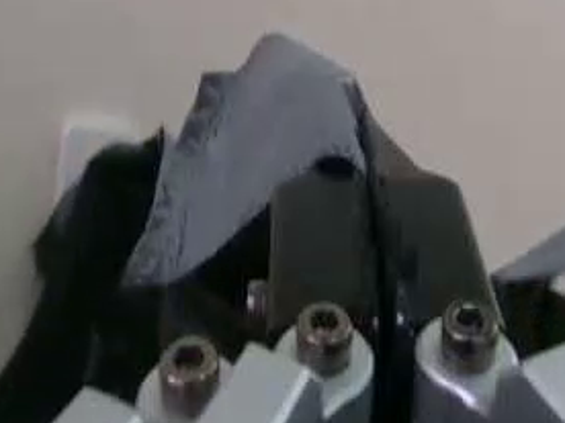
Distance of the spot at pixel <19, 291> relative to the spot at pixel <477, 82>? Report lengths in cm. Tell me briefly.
Between the spot at pixel <477, 82> and the spot at pixel <19, 291>, the distance is 46.1 cm.

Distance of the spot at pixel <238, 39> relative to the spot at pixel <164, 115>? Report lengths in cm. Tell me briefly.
Between the spot at pixel <164, 115> and the spot at pixel <238, 39>, the distance is 7.1 cm.

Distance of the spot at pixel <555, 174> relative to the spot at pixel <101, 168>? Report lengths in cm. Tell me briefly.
Between the spot at pixel <101, 168> and the spot at pixel <555, 174>, the distance is 56.3 cm.

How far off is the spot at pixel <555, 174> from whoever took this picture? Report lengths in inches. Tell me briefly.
The distance between the lens and the spot at pixel <555, 174> is 29.9 in.

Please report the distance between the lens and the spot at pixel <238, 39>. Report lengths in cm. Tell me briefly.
The distance from the camera to the spot at pixel <238, 39> is 46.9 cm.

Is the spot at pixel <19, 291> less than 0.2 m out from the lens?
No.

